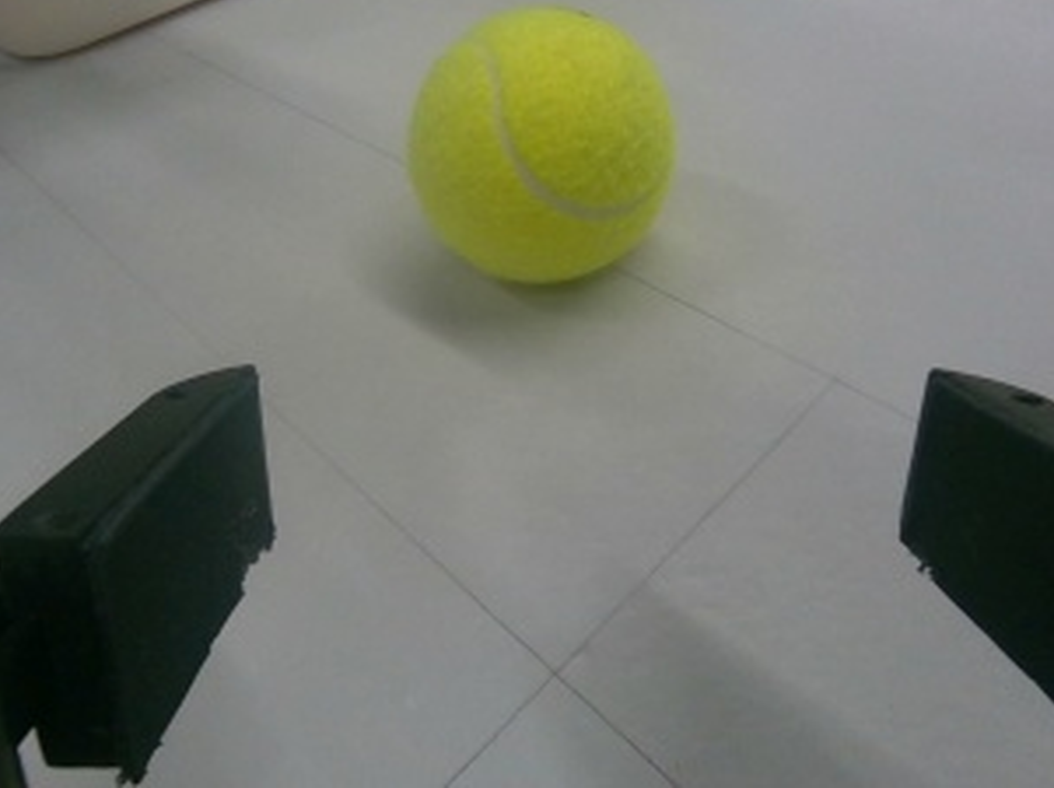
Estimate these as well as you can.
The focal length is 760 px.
How much jaw opening does the fuzzy yellow tennis ball at (544, 131) require (meters)? Digits only.
0.061
How far is the fuzzy yellow tennis ball at (544, 131) from where the picture was taken (meters)? Digits only.
0.162
